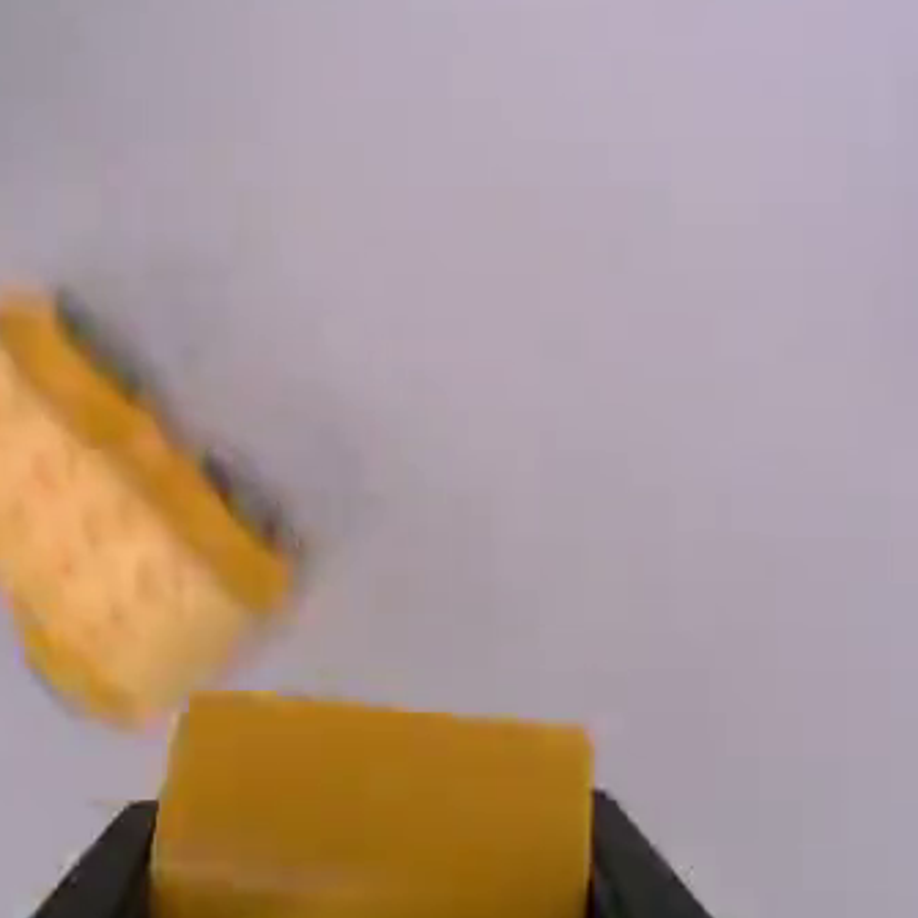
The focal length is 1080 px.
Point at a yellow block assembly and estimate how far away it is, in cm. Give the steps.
Position in the image: (374, 872)
Edges: (150, 897), (586, 913)
Span in the image = √((586 − 150)² + (913 − 897)²) = 436 px
Actual span ≈ 3.1 cm
Distance from the camera = focal length × actual span / span in the image = 1080 × 3.1 / 436 = 7.7 cm
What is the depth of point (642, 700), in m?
0.265
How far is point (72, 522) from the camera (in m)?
0.229
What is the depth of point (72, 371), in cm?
23.7
